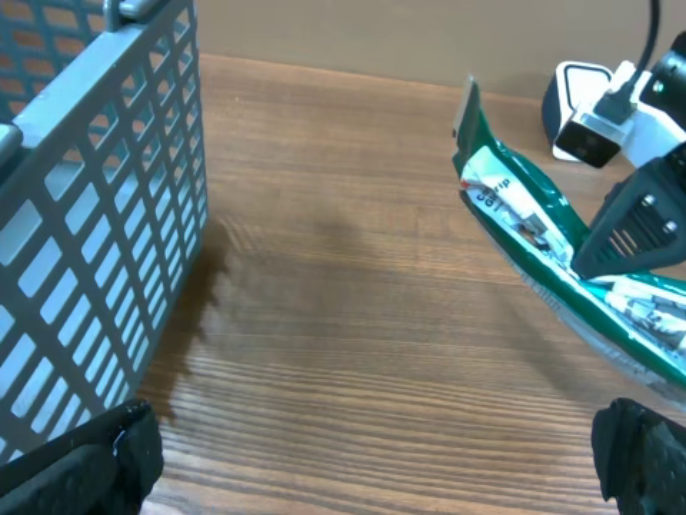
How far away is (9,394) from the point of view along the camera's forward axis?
0.689ft

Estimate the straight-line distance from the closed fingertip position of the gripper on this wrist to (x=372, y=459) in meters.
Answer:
0.299

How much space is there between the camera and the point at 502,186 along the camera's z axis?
0.955 ft

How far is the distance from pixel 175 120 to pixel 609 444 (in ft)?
1.032

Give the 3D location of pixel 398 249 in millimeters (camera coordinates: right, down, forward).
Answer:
(61, -9, 501)

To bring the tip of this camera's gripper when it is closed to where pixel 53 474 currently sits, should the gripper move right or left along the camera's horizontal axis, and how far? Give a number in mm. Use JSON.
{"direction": "left", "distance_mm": 49}

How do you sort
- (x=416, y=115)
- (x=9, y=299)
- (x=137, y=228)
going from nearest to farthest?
(x=9, y=299)
(x=137, y=228)
(x=416, y=115)

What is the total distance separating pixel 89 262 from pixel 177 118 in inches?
4.88

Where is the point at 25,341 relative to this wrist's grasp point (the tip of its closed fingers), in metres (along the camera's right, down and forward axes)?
(-0.150, 0.004, 0.126)

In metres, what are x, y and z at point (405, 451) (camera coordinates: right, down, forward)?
(0.051, 0.156, 0.370)

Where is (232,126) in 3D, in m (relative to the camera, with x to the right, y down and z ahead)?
(-0.140, -0.168, 0.609)

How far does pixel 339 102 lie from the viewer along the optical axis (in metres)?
0.662

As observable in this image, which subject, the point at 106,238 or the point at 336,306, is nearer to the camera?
the point at 106,238

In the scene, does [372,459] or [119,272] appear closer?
[119,272]

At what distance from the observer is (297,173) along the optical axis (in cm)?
56.4

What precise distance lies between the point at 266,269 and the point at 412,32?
0.423m

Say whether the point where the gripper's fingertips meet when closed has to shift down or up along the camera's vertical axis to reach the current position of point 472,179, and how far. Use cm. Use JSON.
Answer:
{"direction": "up", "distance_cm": 8.6}

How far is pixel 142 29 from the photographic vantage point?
25.1 centimetres

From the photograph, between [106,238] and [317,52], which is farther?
[317,52]

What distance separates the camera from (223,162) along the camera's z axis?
567 millimetres

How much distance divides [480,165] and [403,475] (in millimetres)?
243

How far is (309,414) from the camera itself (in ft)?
1.266

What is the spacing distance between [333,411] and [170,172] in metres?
0.224

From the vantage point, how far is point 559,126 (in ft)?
1.953

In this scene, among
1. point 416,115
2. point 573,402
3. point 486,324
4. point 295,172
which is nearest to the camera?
point 573,402

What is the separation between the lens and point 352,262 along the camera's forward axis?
48.6 cm

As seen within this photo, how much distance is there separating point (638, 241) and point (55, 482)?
0.304 m
